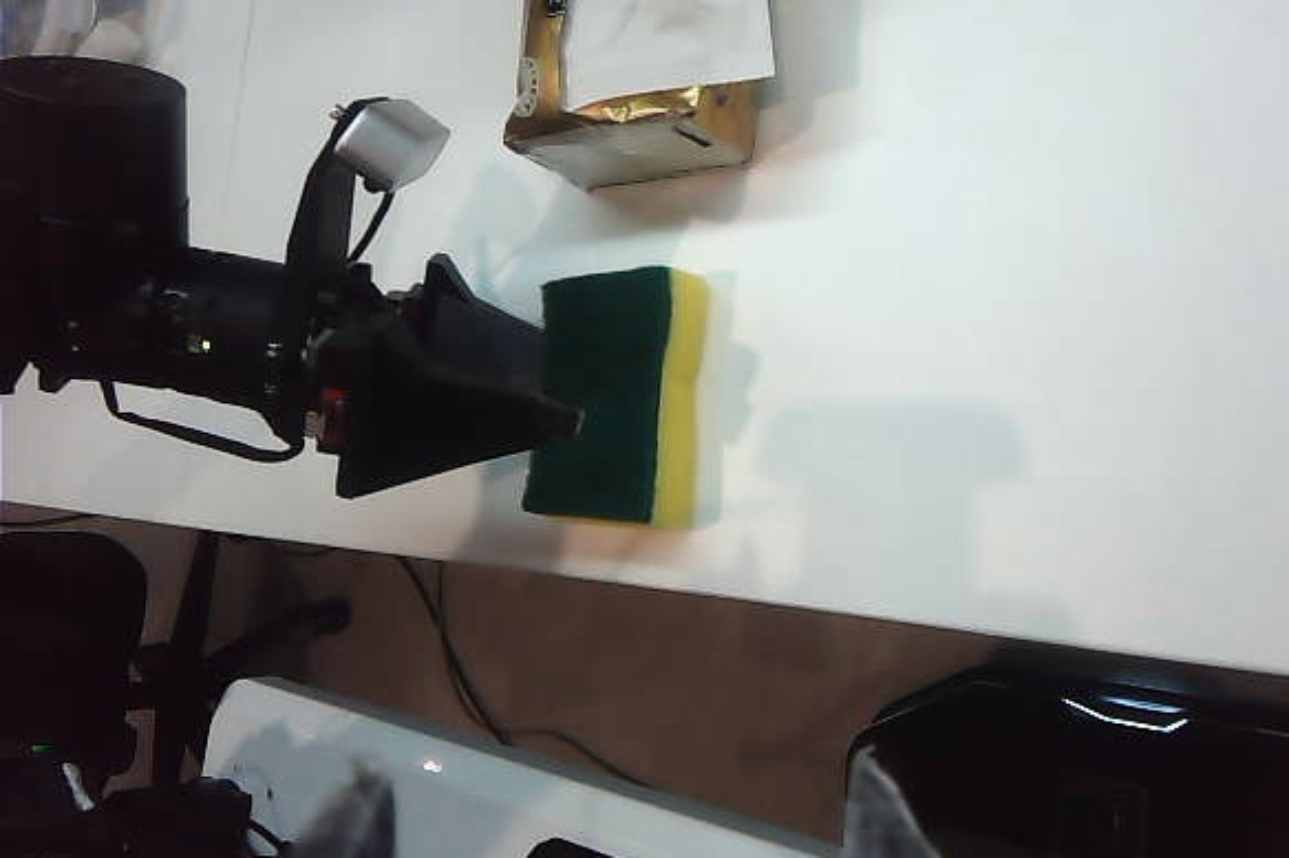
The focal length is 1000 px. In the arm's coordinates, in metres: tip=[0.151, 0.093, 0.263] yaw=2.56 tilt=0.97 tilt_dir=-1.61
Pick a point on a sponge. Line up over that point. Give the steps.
Sponge: at (625, 331)
Where the gripper would land: (1225, 687)
Error right in the picture ≈ -0.202 m
Error up in the picture ≈ 0.128 m
Picture right, in the arm's axes = (cos(yaw), sin(yaw)) = (cos(2.56), sin(2.56)) = (-0.836, 0.549)
Picture up, in the arm's axes = (-sin(yaw), cos(yaw)) = (-0.549, -0.836)
Move = error right · picture right + error up · picture up = -0.202 · (-0.836, 0.549) + 0.128 · (-0.549, -0.836) = (0.099, -0.218) m
Goal = tip + move = (0.151, 0.093) + (0.099, -0.218) = (0.250, -0.125) m
Distance to move = √(0.099² + (-0.218)²) = 0.239 m
Lined up before moving (within 0.02 m)? 0.239 ≥ 0.02, so no
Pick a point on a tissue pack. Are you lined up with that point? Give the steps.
Tissue pack: at (689, 129)
Where the gripper would land: (1225, 687)
Error right in the picture ≈ -0.157 m
Error up in the picture ≈ 0.198 m
Picture right, in the arm's axes = (cos(yaw), sin(yaw)) = (cos(2.56), sin(2.56)) = (-0.836, 0.549)
Picture up, in the arm's axes = (-sin(yaw), cos(yaw)) = (-0.549, -0.836)
Move = error right · picture right + error up · picture up = -0.157 · (-0.836, 0.549) + 0.198 · (-0.549, -0.836) = (0.023, -0.252) m
Goal = tip + move = (0.151, 0.093) + (0.023, -0.252) = (0.174, -0.159) m
Distance to move = √(0.023² + (-0.252)²) = 0.253 m
Lined up (within 0.02 m)? 0.253 ≥ 0.02, so no
